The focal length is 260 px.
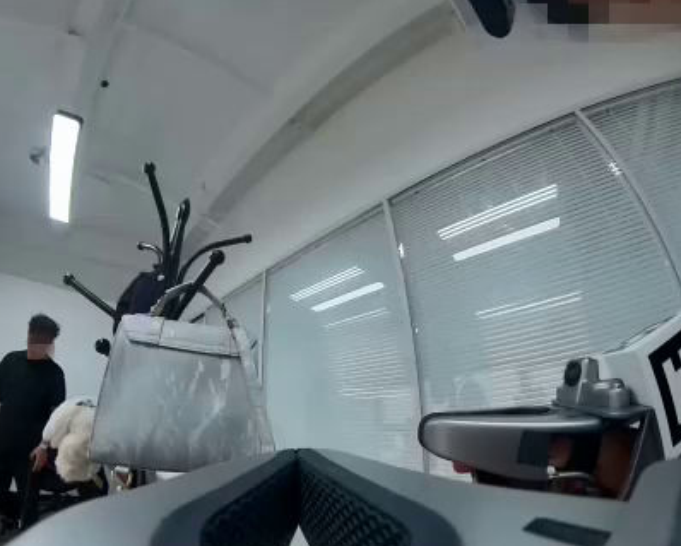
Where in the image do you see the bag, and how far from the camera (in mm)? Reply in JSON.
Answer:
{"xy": [178, 394], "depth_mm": 240}

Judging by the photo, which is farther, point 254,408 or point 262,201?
point 262,201

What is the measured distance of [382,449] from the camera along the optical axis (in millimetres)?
1148

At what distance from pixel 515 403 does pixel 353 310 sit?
3.146 ft

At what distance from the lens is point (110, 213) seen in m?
2.273

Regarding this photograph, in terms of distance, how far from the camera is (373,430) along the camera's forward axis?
121.0 centimetres

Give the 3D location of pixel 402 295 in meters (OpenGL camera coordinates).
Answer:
(0.329, -0.112, -1.359)

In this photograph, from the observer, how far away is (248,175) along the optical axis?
258.4cm

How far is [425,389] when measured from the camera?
114.1cm

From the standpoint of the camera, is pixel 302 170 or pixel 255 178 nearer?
pixel 302 170

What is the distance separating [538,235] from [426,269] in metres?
0.540

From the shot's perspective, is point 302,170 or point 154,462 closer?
point 154,462

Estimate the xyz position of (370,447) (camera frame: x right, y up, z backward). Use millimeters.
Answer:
(187, -922, -1188)

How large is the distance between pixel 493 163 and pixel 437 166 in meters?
0.303

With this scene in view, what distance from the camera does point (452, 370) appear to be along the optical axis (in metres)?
1.105

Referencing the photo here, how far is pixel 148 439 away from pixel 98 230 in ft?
11.578

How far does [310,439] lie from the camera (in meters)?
1.410

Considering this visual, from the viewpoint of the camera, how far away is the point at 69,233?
7.179 ft
